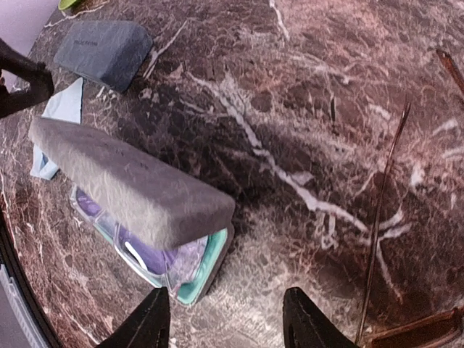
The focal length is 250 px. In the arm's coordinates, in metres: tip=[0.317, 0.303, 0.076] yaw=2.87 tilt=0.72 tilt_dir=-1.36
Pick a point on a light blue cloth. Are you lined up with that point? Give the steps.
Light blue cloth: at (63, 106)
Where the gripper would land if it went straight down: (263, 271)
Gap right in the picture ≈ -0.258 m
Gap up in the picture ≈ 0.172 m
Picture right, in the arm's axes = (cos(yaw), sin(yaw)) = (cos(2.87), sin(2.87)) = (-0.963, 0.268)
Picture up, in the arm's axes = (-sin(yaw), cos(yaw)) = (-0.268, -0.963)
Move = gap right * picture right + gap up * picture up = -0.258 * (-0.963, 0.268) + 0.172 * (-0.268, -0.963) = (0.202, -0.235) m
Goal = tip + move = (0.317, 0.303) + (0.202, -0.235) = (0.519, 0.068) m
Distance to move = sqrt(0.202^2 + (-0.235)^2) = 0.310 m
Lined up (within 0.02 m)? 0.310 >= 0.02, so no
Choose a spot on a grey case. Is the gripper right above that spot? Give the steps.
Grey case: at (105, 51)
Where the gripper would land if it went straight down: (263, 271)
Gap right in the picture ≈ -0.134 m
Gap up in the picture ≈ 0.187 m
Picture right, in the arm's axes = (cos(yaw), sin(yaw)) = (cos(2.87), sin(2.87)) = (-0.963, 0.268)
Picture up, in the arm's axes = (-sin(yaw), cos(yaw)) = (-0.268, -0.963)
Move = gap right * picture right + gap up * picture up = -0.134 * (-0.963, 0.268) + 0.187 * (-0.268, -0.963) = (0.079, -0.216) m
Goal = tip + move = (0.317, 0.303) + (0.079, -0.216) = (0.396, 0.087) m
Distance to move = sqrt(0.079^2 + (-0.216)^2) = 0.230 m
Lined up (within 0.02 m)? 0.230 >= 0.02, so no
